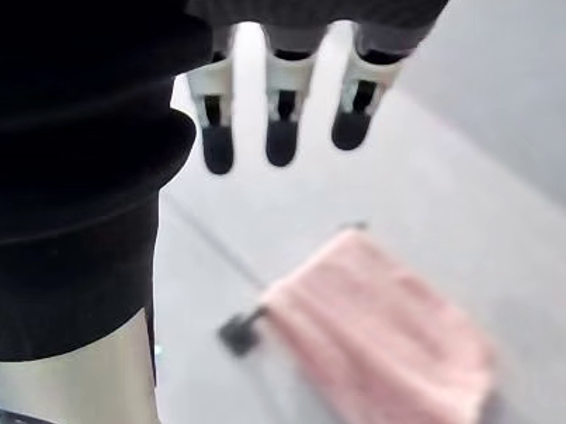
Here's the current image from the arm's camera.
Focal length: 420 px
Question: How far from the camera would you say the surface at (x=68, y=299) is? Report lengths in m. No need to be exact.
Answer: 0.06 m

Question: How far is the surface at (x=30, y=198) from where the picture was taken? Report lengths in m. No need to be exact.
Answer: 0.05 m

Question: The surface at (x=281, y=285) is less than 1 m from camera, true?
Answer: yes

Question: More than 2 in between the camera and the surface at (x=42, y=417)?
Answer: yes

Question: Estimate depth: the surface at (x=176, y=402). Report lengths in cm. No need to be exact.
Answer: 58 cm

